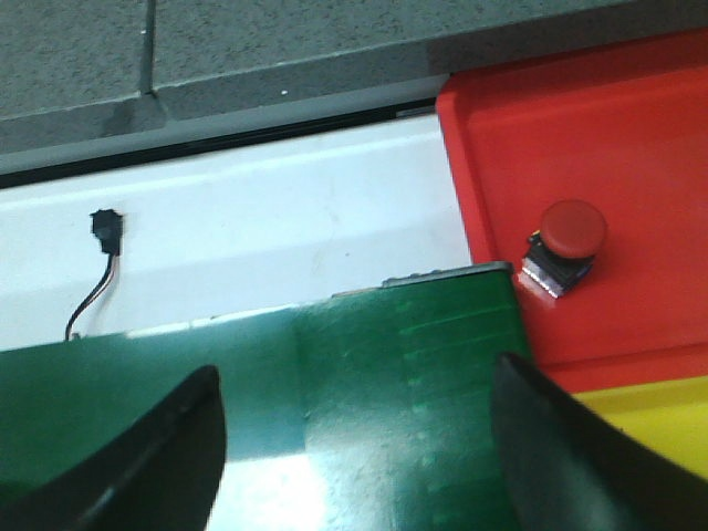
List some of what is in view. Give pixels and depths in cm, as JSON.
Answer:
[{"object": "red tray", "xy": [620, 143], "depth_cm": 42.5}, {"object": "yellow tray", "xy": [653, 414], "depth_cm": 34.4}, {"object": "red button", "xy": [569, 238], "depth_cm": 32.1}]

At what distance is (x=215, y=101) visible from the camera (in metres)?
0.408

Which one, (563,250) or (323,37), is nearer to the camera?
(563,250)

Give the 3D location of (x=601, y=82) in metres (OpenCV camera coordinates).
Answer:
(0.197, -0.134, 0.434)

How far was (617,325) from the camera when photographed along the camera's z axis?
368 mm

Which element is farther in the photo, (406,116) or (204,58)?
(406,116)

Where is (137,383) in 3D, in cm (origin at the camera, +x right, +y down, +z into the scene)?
(-13.0, 8.0, 33.5)

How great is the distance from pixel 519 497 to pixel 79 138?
43.2 cm

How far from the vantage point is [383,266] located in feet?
1.357

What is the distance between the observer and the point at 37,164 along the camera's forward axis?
1.596 ft

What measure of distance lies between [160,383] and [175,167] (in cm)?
21.6

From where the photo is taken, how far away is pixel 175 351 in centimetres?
33.8

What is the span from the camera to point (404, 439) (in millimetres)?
300

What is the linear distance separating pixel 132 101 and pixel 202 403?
35.3cm

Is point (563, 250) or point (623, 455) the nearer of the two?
point (623, 455)

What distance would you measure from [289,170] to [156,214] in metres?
0.118

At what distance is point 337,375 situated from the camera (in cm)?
31.8

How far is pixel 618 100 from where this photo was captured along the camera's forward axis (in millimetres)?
437
